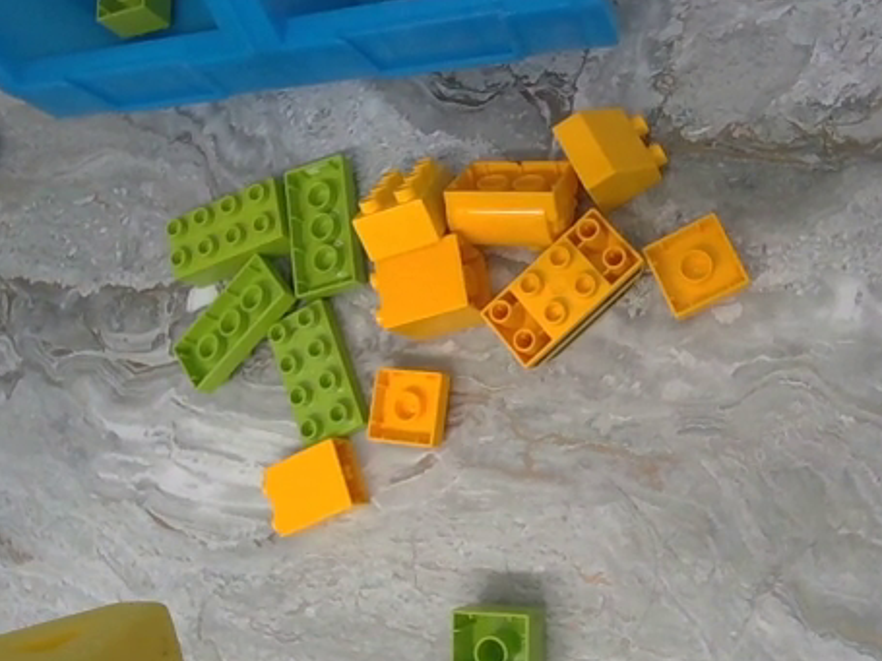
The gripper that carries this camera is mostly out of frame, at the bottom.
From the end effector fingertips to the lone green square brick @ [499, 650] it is 21.6 cm.
